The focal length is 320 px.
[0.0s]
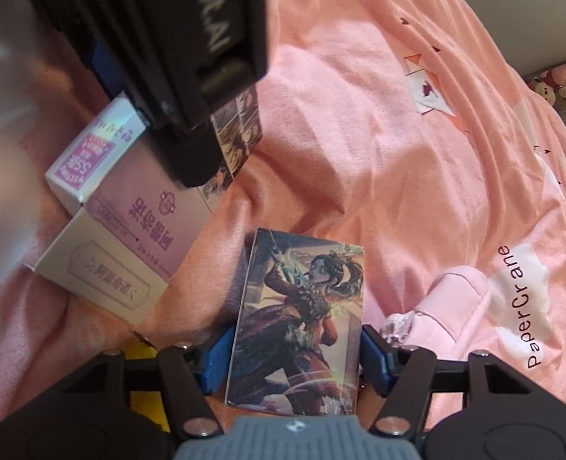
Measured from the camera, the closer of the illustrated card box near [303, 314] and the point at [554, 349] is the illustrated card box near [303, 314].
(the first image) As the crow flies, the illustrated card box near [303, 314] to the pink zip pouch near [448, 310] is 8.0 centimeters.
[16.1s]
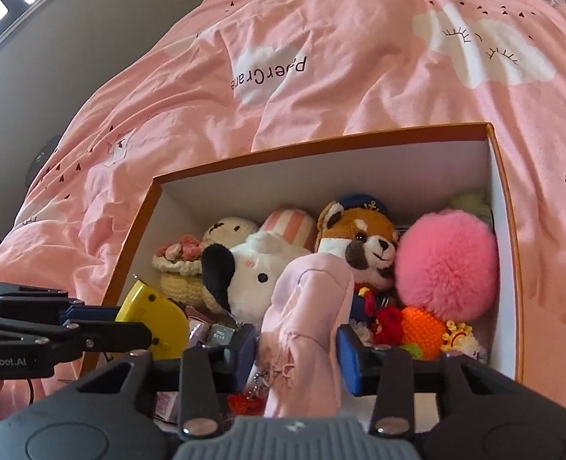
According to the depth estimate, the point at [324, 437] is 4.9 centimeters from the camera.
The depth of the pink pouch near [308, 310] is 13.7 centimeters.
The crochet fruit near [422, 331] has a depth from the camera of 19.5 centimeters.
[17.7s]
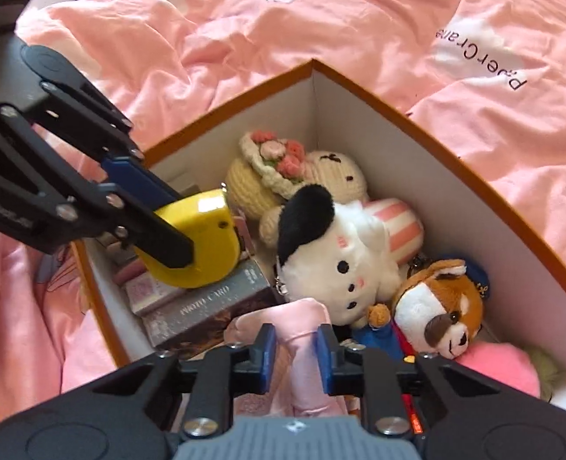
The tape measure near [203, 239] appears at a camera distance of 15.9 centimeters.
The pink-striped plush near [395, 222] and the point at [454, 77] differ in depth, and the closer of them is the pink-striped plush near [395, 222].
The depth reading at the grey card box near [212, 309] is 20.4 centimeters.
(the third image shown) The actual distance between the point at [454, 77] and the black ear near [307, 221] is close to 33.1 centimeters.
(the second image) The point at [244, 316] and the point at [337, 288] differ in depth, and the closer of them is the point at [337, 288].
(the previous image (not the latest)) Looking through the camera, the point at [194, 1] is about 152.1 centimeters away.
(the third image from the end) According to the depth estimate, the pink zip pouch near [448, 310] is 15.5 centimeters from the camera.
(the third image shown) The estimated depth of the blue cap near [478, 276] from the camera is 19.3 centimeters.
